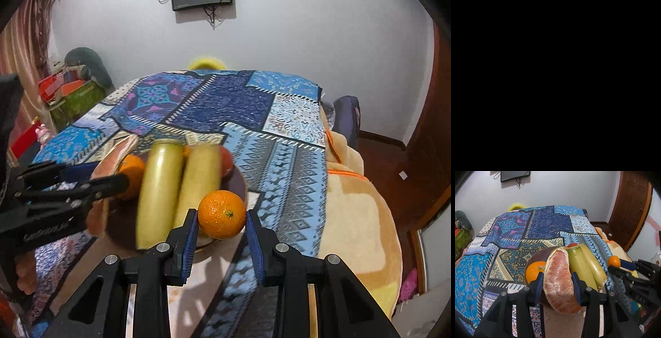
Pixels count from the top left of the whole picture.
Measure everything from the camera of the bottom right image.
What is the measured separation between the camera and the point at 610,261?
0.133 metres

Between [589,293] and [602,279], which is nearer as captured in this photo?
[589,293]

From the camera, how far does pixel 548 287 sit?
95 mm

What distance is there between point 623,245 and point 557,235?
168.4 centimetres

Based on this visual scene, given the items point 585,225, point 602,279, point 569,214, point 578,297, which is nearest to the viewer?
point 578,297

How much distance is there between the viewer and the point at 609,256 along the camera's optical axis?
0.242m

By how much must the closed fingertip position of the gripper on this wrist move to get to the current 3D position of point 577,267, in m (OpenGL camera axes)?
(0.034, 0.010, -0.006)

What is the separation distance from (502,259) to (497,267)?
0.033 metres

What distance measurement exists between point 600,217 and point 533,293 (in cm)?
209.8

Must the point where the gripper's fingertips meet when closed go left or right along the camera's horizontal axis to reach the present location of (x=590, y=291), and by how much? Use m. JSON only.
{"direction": "right", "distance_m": 0.033}

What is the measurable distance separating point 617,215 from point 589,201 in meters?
0.841

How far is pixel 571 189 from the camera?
941mm

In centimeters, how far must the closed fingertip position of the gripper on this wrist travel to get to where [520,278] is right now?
10.6

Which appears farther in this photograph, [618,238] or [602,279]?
[618,238]

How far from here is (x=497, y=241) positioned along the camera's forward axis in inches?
8.96

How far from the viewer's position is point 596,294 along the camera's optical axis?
65mm

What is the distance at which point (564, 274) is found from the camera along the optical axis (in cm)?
10.4

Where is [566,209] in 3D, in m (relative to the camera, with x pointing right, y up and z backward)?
(0.053, 0.269, -0.420)

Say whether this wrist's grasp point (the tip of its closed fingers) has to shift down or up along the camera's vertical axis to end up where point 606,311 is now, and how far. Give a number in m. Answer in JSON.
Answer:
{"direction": "down", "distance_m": 0.021}

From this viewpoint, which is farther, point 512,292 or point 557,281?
point 512,292

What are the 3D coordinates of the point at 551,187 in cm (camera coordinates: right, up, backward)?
(-10.0, 95.7, -84.1)

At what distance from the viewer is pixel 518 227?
31.1 centimetres

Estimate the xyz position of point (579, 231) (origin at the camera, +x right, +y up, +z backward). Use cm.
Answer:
(9.5, 9.8, -33.5)

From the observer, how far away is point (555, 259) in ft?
0.374

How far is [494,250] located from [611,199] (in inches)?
88.18

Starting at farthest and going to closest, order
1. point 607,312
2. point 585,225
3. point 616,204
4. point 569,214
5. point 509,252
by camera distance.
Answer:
1. point 616,204
2. point 569,214
3. point 585,225
4. point 509,252
5. point 607,312

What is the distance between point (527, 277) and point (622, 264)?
20.0 cm
